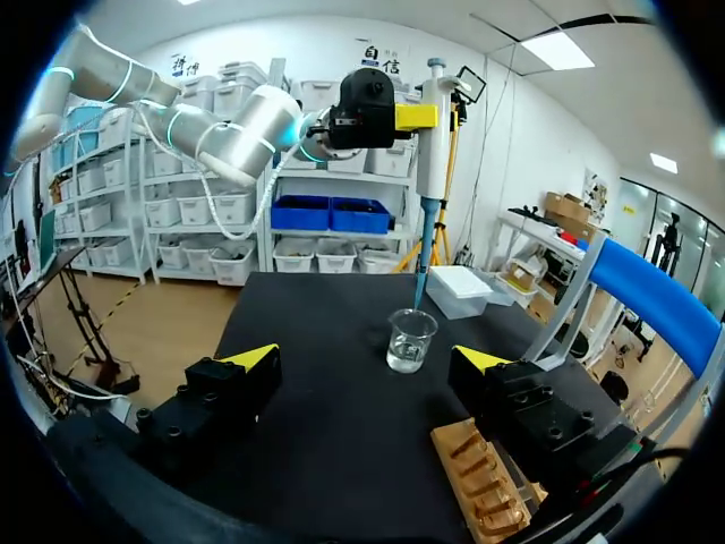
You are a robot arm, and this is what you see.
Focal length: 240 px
> What's the range from the camera to the pipette at pixel (432,166)?
[A] 37 cm
[B] 21 cm
[B] 21 cm
> Distance to the spot at pixel (351,240) exceeds distance to the spot at pixel (261,245) by how much?
[A] 96 cm
[B] 49 cm
[B] 49 cm
> Tell me if the spot at pixel (531,314) is nearer to the camera than 100 cm.
[A] No
[B] Yes
[A] No
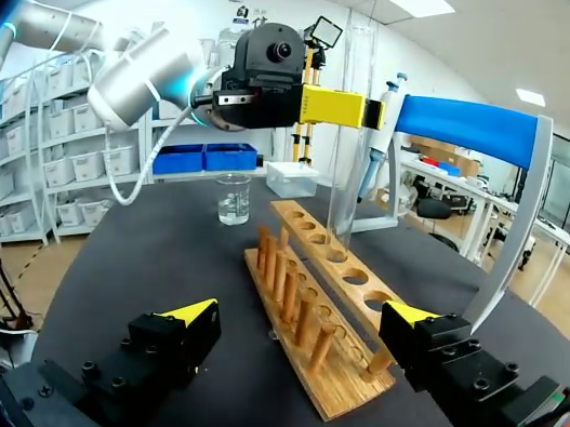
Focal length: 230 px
> What's the range from the camera to the spot at pixel (425,195)?
[A] 1146 cm
[B] 560 cm
[C] 134 cm
[D] 274 cm
[D] 274 cm
> Distance to the spot at pixel (452,261) exceeds distance to the spot at pixel (212,349) by how much?
[A] 9 cm
[B] 16 cm
[B] 16 cm
> Tell me if the spot at pixel (183,215) is nearer to the camera than 110 cm.
[A] No
[B] Yes
[B] Yes
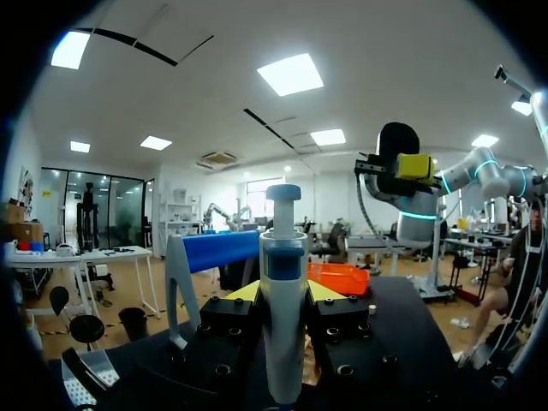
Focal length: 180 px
> What's the range from the camera to the spot at pixel (351,81)?
[A] 75 cm
[B] 51 cm
[C] 111 cm
[D] 165 cm
[D] 165 cm
> Distance to the spot at pixel (127,201) exceeds distance to the pipette at pixel (282,282) by how much?
[A] 1899 cm
[B] 393 cm
[C] 864 cm
[D] 4175 cm
[B] 393 cm
> Tell me if the spot at pixel (177,90) is nearer to the camera than 70 cm.
[A] No
[B] Yes
[A] No
